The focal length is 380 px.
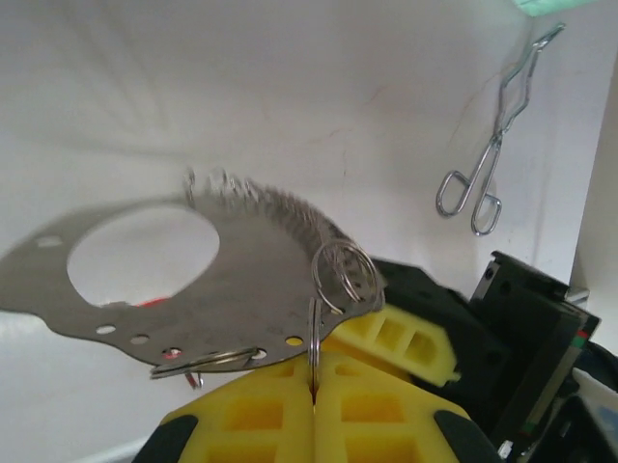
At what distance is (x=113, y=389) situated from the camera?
10.08 inches

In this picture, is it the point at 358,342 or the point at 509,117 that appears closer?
the point at 358,342

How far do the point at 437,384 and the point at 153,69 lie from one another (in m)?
0.23

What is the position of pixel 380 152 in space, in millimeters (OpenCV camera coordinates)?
(62, -68, 333)

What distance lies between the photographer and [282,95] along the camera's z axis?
27.4 centimetres

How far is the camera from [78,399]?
9.67 inches

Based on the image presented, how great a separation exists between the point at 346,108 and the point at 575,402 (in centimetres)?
24.2

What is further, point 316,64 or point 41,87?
point 316,64

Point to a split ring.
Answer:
(343,275)

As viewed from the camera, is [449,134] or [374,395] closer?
[374,395]

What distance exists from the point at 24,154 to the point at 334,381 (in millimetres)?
217

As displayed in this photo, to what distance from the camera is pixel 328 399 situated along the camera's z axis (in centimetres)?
6.8

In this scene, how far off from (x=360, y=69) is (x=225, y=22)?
11.3 centimetres

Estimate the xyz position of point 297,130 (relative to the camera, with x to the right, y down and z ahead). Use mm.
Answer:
(-9, -76, 287)

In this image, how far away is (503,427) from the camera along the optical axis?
0.420ft

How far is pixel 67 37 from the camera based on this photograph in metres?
0.20

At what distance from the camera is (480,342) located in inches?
4.96

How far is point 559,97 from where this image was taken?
1.502ft
